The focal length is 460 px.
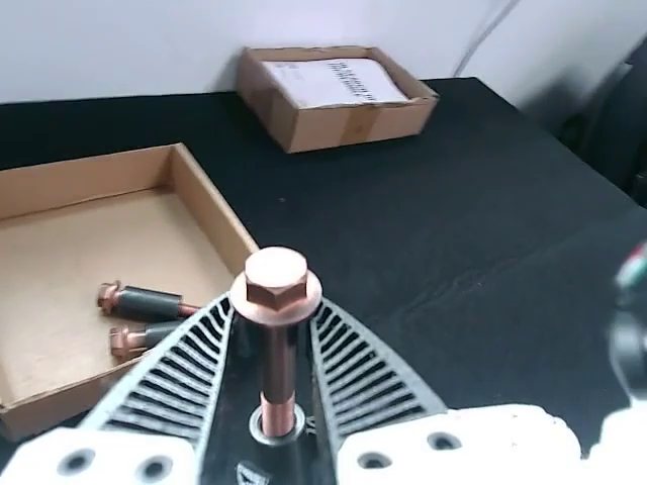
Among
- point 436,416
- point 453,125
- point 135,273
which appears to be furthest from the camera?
point 453,125

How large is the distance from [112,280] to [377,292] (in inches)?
8.49

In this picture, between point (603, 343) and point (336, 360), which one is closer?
point (336, 360)

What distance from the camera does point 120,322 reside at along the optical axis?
335 mm

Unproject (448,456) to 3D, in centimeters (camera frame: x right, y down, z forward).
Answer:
(2.1, 3.4, 7.1)

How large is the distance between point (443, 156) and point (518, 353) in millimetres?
273

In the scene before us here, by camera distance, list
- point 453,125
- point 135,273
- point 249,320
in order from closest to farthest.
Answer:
1. point 249,320
2. point 135,273
3. point 453,125

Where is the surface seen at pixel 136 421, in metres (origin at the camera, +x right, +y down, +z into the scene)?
(-0.032, 0.033, 0.082)

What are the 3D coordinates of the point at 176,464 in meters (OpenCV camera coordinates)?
(-0.021, 0.035, 0.070)

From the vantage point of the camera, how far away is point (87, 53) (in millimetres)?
475

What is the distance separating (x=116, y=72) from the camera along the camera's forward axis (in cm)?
50.5

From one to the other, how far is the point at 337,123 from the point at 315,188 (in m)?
0.091

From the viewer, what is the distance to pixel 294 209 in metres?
0.451

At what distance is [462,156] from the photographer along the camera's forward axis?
592 mm

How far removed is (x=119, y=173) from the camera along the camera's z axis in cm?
40.0

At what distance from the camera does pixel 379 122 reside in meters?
0.562

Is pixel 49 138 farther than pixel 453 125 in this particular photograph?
No

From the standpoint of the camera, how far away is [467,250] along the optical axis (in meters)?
0.470

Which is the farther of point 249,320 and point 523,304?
point 523,304

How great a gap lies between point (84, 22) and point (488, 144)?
19.81 inches

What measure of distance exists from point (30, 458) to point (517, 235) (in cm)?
51.3

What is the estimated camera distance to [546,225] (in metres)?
0.533

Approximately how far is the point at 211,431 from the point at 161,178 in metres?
0.375
